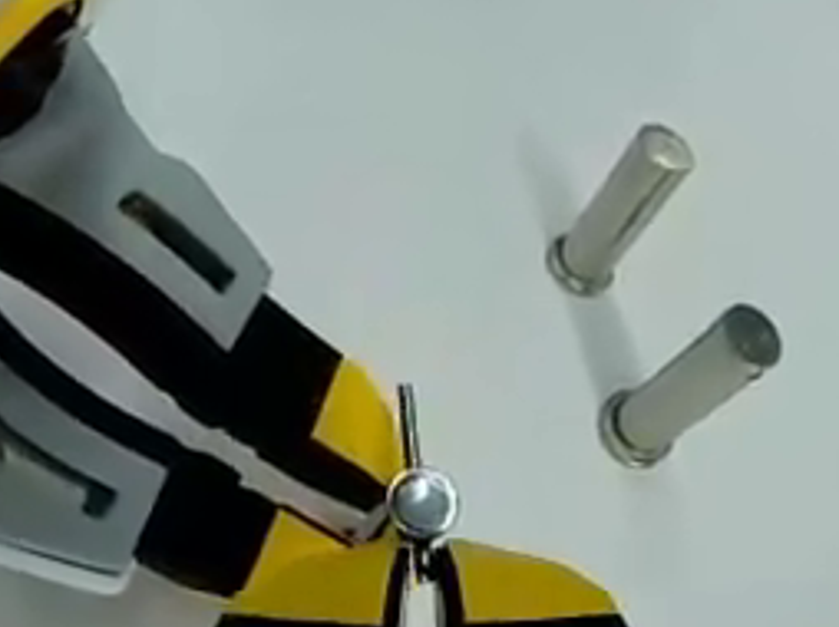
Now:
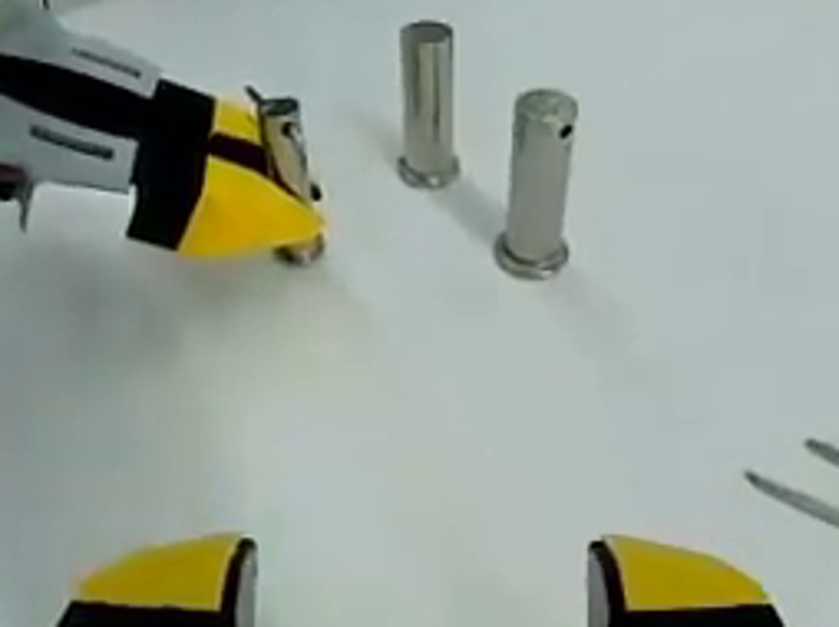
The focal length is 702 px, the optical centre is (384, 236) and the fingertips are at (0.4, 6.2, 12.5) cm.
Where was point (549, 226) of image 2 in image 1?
[672, 427]
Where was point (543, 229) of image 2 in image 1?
[663, 425]
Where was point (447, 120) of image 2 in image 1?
[630, 238]
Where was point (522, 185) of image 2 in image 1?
[676, 379]
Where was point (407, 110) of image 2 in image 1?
[598, 201]
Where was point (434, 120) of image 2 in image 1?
[619, 231]
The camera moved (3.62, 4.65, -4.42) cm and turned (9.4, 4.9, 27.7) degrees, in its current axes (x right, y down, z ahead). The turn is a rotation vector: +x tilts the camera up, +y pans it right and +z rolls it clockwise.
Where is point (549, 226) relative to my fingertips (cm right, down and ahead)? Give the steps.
In image 1: (672, 427)
Lens distortion: large, but it has little effect on this depth
Corrected for the turn = (672, 427) rotated by (-9.4, -4.9, -27.7) degrees = (699, 397)
Disparity in y = 397 − 226 = 171 px
Pixels from centre = 397 − 236 = 161 px
Depth = (focal length × move down − pixels from centre × move ahead) ÷ disparity = (702 × 4.65 − 161 × (-4.42)) ÷ 171 = (3264.3 − (-711.62)) ÷ 171 = 3975.92 ÷ 171 = 23.3 cm
Right of the camera ≈ 5.6 cm
Down from the camera ≈ -0.3 cm
From the fingertips = (right, down, depth) − fingertips = (5.6, -0.3, 23.3) − (0.4, 6.2, 12.5) = (5.2, -6.5, 10.8) cm
If I closed now, would that point be between the fingertips? no
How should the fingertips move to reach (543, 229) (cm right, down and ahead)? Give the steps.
In image 1: (663, 425)
Lens distortion: large, but it has little effect on this depth
Corrected for the turn = (663, 425) rotated by (-9.4, -4.9, -27.7) degrees = (690, 399)
Disparity in y = 399 − 229 = 170 px
Pixels from centre = 399 − 236 = 163 px
Depth = (focal length × move down − pixels from centre × move ahead) ÷ disparity = (702 × 4.65 − 163 × (-4.42)) ÷ 170 = (3264.3 − (-720.46)) ÷ 170 = 3984.76 ÷ 170 = 23.4 cm
Right of the camera = (x − centre x) × depth ÷ focal length = (543 − 384) × 23.4 ÷ 702 = 5.3 cm
Down from the camera = (y − centre y) × depth ÷ focal length = (229 − 236) × 23.4 ÷ 702 = -0.2 cm
From the fingertips = (right, down, depth) − fingertips = (5.3, -0.2, 23.4) − (0.4, 6.2, 12.5) = (4.9, -6.4, 10.9) cm
If I closed now, would that point be between the fingertips? no
